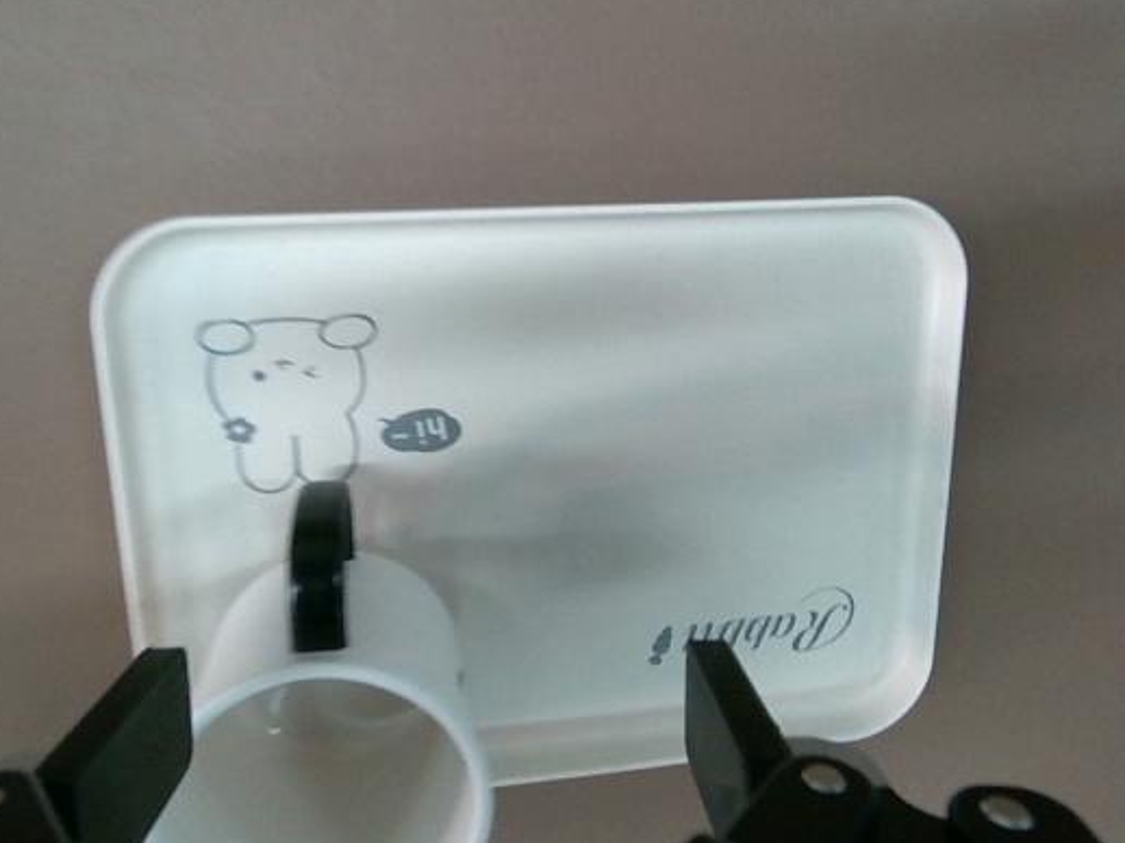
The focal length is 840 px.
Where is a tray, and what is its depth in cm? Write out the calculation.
Position in the image: (641, 426)
Endpoints: (116, 507), (948, 483)
Apparent size = sqrt((948 - 116)^2 + (507 - 483)^2) = 832 px
Real size ≈ 31.7 cm
Distance = focal length * real size / apparent size = 840 * 31.7 / 832 = 32.0 cm
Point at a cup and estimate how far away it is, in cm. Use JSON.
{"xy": [337, 748], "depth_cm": 31.7}
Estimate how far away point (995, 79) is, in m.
0.310
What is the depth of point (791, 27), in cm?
29.6
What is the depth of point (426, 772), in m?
0.285
